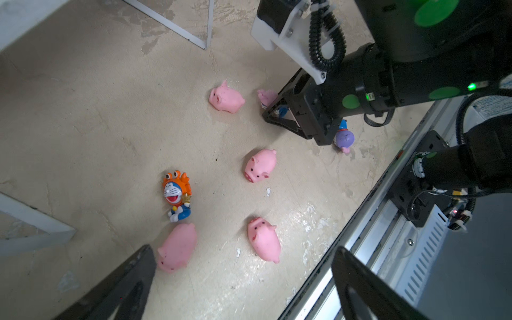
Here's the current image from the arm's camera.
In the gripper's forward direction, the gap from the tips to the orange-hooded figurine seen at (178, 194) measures 10cm.
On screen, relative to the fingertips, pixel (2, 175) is higher.
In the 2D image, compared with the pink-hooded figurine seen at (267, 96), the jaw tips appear lower.
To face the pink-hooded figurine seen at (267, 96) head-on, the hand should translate 4cm to the right and 4cm up.
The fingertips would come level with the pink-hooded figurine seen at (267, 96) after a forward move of 24cm.
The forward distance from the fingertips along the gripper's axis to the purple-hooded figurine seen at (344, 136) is 20cm.
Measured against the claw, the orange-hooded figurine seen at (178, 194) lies left.
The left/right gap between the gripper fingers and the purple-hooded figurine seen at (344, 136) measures 16cm to the right.
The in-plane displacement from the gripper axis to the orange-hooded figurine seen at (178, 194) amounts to 7cm to the left and 4cm down.
